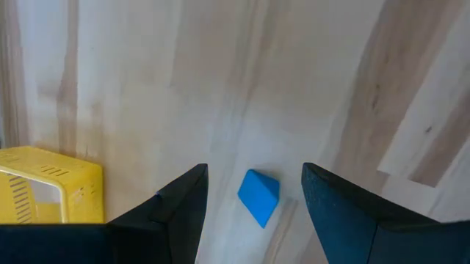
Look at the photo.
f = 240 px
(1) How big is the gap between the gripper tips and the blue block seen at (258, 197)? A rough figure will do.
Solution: approx 0.09 meters
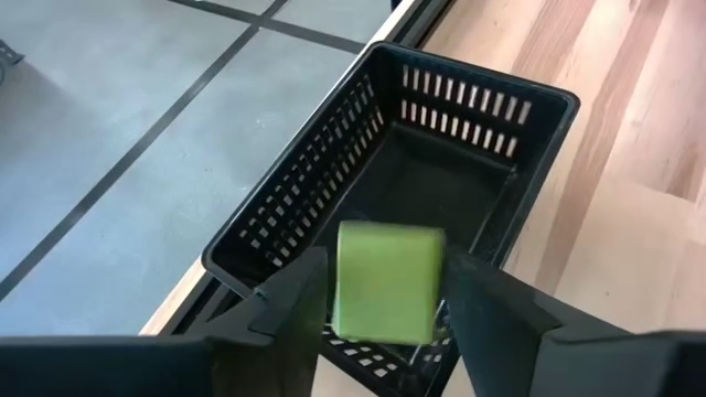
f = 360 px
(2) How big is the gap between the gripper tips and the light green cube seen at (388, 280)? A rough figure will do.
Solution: approx 0.01 meters
